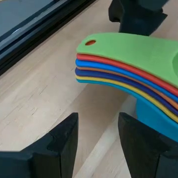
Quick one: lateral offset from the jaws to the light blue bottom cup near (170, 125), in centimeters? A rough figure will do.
5 right
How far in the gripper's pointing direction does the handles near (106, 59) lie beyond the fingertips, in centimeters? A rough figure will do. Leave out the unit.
3
